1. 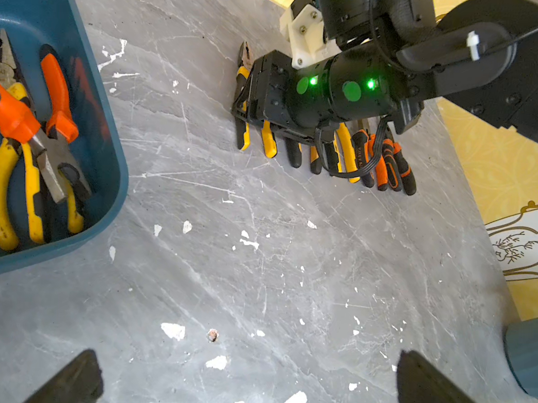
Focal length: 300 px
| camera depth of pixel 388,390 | 0.366 m |
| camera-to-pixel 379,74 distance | 0.242 m |
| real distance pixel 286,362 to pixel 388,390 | 0.144 m |
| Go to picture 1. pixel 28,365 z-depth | 0.196 m |
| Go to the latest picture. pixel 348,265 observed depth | 0.405 m |
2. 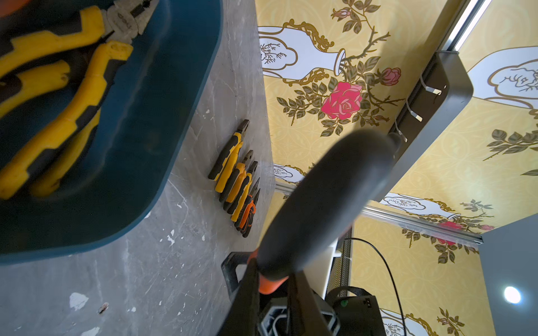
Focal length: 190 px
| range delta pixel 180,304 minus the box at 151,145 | 0.167 m |
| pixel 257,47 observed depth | 0.455 m |
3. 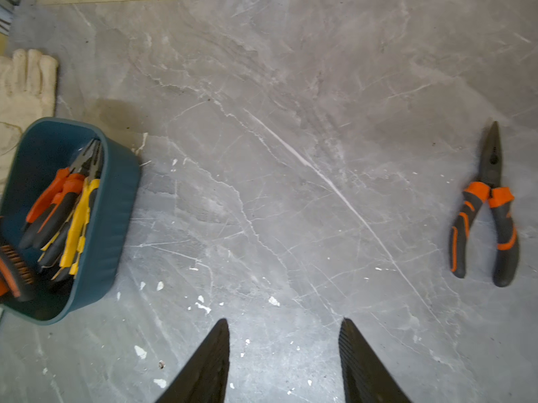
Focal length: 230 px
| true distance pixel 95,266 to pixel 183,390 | 0.320 m |
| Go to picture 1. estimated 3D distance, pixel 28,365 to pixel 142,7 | 0.378 m |
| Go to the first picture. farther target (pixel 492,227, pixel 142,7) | Pixel 492,227 |
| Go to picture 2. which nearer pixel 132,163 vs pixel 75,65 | Pixel 75,65 |
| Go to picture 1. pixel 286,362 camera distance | 0.307 m |
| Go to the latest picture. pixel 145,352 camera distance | 0.322 m |
